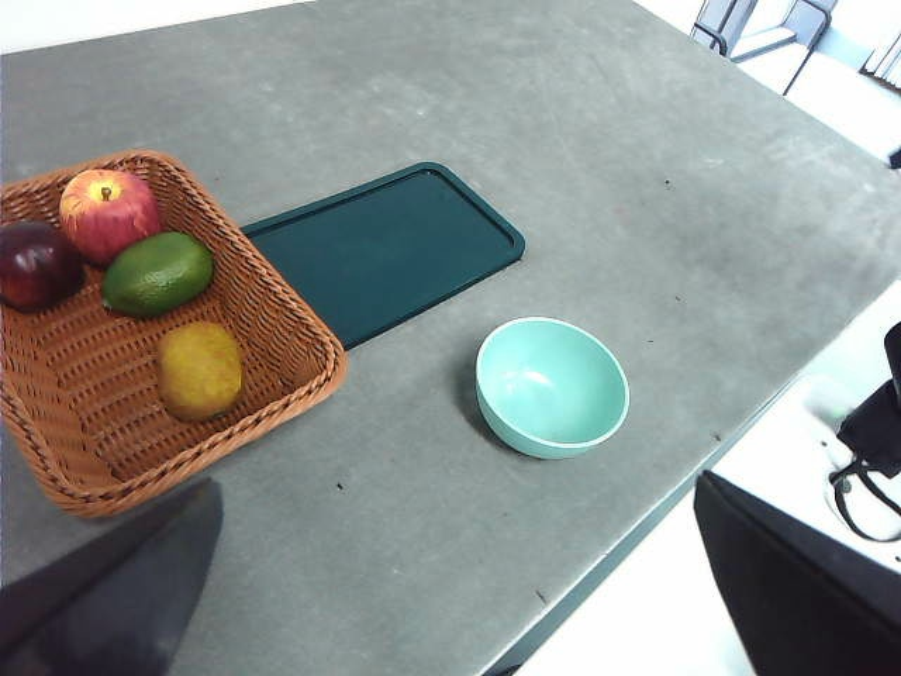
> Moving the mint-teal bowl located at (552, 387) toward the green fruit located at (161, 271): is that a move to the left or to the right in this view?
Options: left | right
left
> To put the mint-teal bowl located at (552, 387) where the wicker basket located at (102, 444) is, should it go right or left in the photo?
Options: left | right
left
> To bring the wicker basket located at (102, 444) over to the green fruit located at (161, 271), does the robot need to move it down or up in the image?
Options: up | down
up
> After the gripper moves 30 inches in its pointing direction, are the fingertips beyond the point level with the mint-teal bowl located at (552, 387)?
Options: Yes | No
Yes
